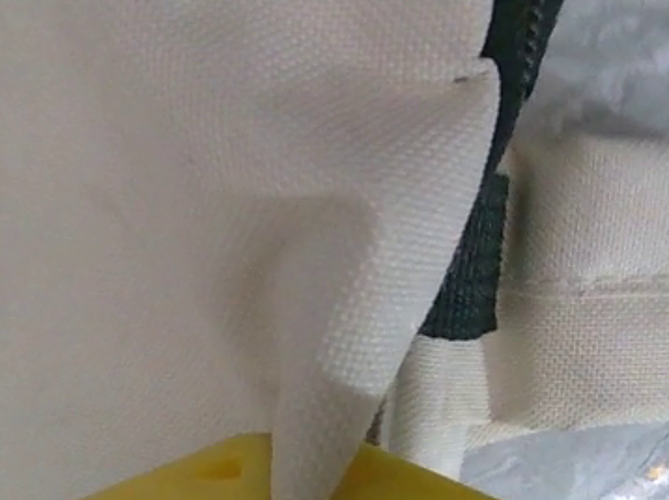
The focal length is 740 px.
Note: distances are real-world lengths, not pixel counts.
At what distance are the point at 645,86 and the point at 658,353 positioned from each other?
0.175ft

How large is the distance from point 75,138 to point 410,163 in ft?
0.322

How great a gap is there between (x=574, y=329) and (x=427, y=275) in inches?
2.34

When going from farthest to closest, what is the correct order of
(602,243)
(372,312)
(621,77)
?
(621,77) > (602,243) > (372,312)

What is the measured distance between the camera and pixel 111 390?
156 millimetres

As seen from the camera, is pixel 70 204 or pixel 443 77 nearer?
pixel 443 77

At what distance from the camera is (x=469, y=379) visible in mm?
131

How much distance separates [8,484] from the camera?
0.555ft

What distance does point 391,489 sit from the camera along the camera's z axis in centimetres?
7.7

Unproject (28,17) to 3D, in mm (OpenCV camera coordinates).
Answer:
(-64, -48, 145)

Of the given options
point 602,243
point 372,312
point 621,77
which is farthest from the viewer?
point 621,77

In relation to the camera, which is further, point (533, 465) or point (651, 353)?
point (533, 465)

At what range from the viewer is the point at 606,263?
0.123 metres

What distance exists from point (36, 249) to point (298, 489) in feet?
0.361

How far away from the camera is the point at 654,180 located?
124 mm

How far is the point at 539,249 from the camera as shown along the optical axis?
0.126 metres

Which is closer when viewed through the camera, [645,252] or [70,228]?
[645,252]

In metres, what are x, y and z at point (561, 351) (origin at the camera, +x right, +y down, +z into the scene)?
(0.037, 0.017, 0.125)

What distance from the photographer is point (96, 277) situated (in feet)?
0.506

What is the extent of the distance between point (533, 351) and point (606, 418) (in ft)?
0.052

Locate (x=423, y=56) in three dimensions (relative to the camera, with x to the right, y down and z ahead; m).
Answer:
(0.009, -0.020, 0.077)

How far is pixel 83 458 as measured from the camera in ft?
0.526

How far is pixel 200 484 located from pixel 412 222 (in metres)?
0.035
